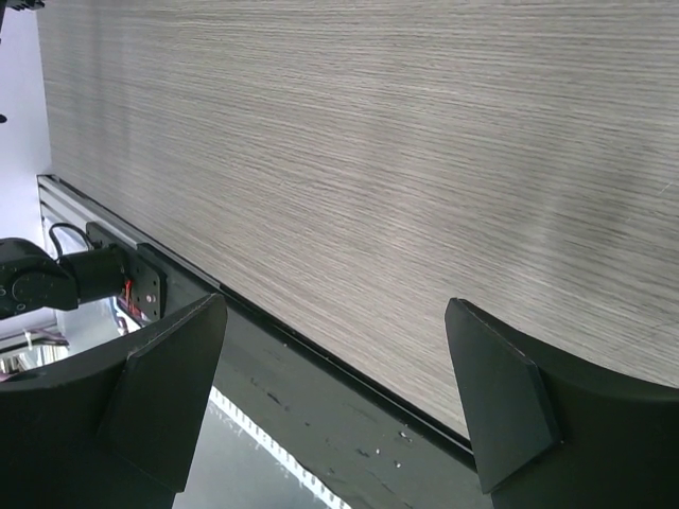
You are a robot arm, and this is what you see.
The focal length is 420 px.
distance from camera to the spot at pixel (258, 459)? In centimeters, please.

Approximately 41.8 cm.

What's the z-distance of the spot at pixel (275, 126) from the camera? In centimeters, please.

Approximately 31.4 cm.

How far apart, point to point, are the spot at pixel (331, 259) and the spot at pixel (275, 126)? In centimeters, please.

Approximately 11.0 cm.

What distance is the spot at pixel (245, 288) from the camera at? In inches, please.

Approximately 14.9 in.

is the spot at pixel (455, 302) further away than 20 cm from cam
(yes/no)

No.

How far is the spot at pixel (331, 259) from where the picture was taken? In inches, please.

Approximately 12.0 in.

